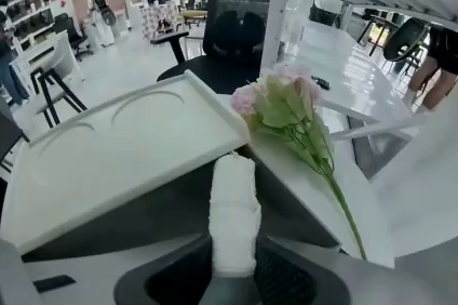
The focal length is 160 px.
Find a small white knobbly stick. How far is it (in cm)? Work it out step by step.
Position in the image: (233, 212)
Edges: (210, 214), (260, 214)
Apparent size = 260 - 210 = 50 px
Actual size ≈ 3.5 cm
Distance = focal length × actual size / apparent size = 160 × 3.5 / 50 = 11.2 cm
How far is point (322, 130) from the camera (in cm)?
19.9
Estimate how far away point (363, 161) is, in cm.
80.3
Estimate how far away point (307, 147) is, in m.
0.201
